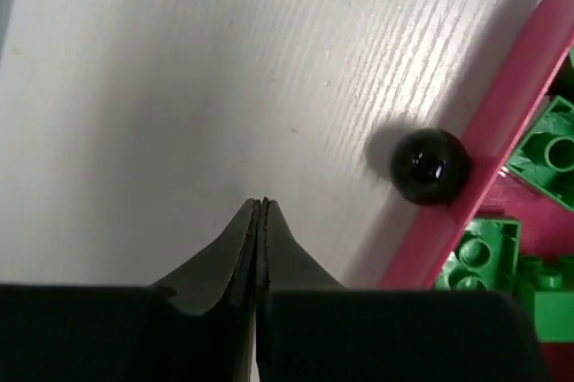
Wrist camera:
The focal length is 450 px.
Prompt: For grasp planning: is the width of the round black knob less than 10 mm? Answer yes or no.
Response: No.

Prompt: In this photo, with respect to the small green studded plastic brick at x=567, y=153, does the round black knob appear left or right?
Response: left

